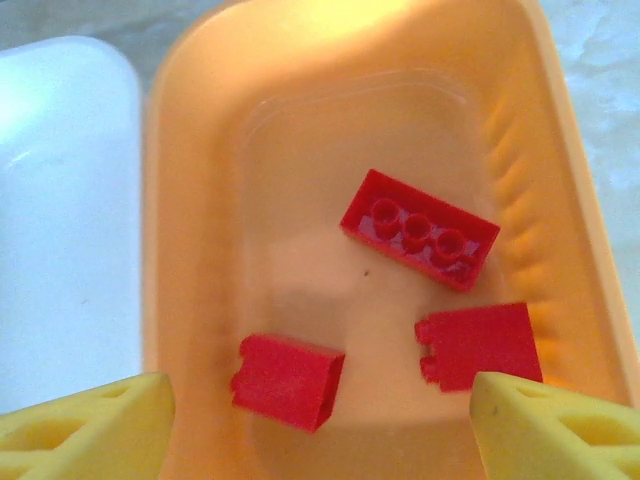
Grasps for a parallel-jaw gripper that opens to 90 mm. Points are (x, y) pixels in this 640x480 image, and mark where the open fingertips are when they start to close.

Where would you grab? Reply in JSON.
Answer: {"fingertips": [[278, 430], [307, 318]]}

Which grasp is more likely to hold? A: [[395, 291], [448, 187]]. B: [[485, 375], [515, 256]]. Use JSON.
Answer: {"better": "A", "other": "misses"}

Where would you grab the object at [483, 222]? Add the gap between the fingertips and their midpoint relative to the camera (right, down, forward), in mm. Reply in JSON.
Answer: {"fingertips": [[389, 285], [441, 187]], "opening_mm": 54, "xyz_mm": [47, -4, 191]}

